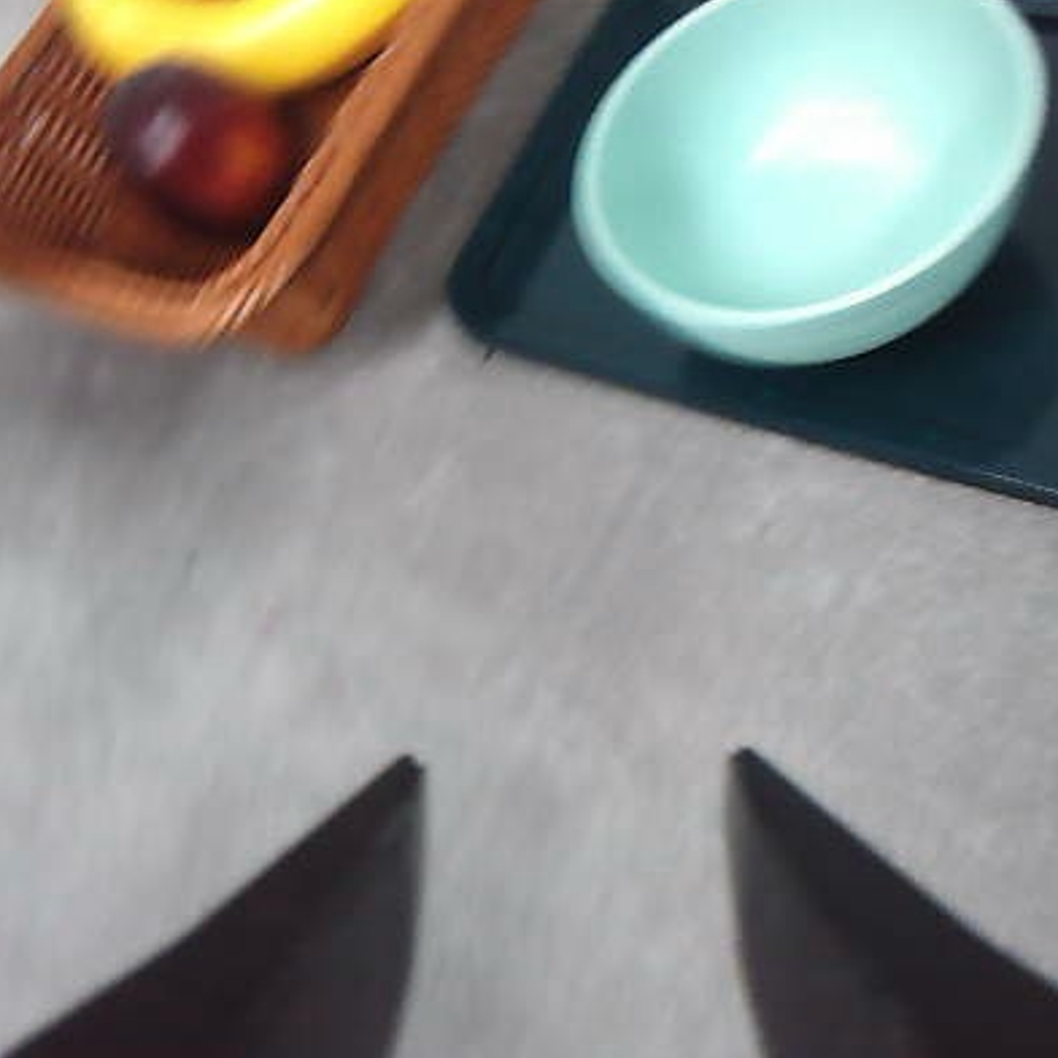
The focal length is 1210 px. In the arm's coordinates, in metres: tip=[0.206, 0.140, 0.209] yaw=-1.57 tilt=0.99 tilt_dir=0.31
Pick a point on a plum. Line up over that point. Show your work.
Plum: at (192, 144)
Spot straight below the gripper: (921, 1045)
Offset right in the image ~ -0.192 m
Offset up in the image ~ 0.285 m
Image right, in the arm's axes = (cos(yaw), sin(yaw)) = (cos(-1.57), sin(-1.57)) = (0.001, -1.000)
Image up, in the arm's axes = (-sin(yaw), cos(yaw)) = (1.000, 0.001)
Move = offset right * image right + offset up * image up = -0.192 * (0.001, -1.000) + 0.285 * (1.000, 0.001) = (0.285, 0.192) m
Goal = tip + move = (0.206, 0.140) + (0.285, 0.192) = (0.491, 0.332) m
Length of the move = sqrt(0.285**2 + 0.192**2) = 0.344 m
Lined up before moving (within 0.02 m)? 0.344 >= 0.02, so no
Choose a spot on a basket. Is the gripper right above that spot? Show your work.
Basket: at (333, 206)
Spot straight below the gripper: (921, 1045)
Offset right in the image ~ -0.135 m
Offset up in the image ~ 0.240 m
Image right, in the arm's axes = (cos(yaw), sin(yaw)) = (cos(-1.57), sin(-1.57)) = (0.001, -1.000)
Image up, in the arm's axes = (-sin(yaw), cos(yaw)) = (1.000, 0.001)
Move = offset right * image right + offset up * image up = -0.135 * (0.001, -1.000) + 0.240 * (1.000, 0.001) = (0.240, 0.135) m
Goal = tip + move = (0.206, 0.140) + (0.240, 0.135) = (0.446, 0.275) m
Length of the move = sqrt(0.240**2 + 0.135**2) = 0.275 m
Lined up (within 0.02 m)? 0.275 >= 0.02, so no
